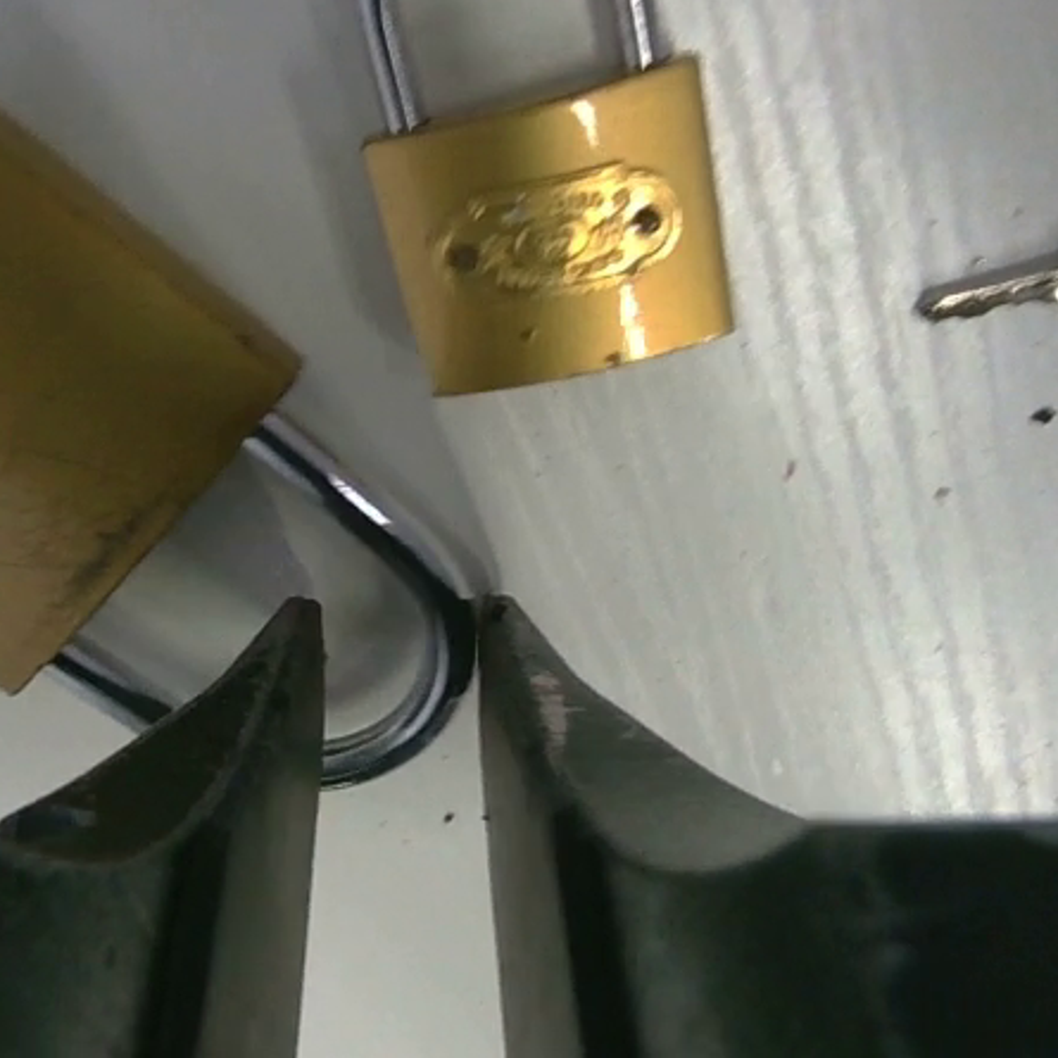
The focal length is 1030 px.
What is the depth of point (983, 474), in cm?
13.6
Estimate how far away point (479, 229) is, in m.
0.115
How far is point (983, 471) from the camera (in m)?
0.135
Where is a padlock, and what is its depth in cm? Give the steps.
Position in the image: (548, 200)
Endpoints: (368, 162), (705, 116)
Size in pixels = √((705 - 368)² + (162 - 116)²) = 340 px
Actual size ≈ 3.7 cm
Depth = focal length × actual size / size in pixels = 1030 × 3.7 / 340 = 11.2 cm
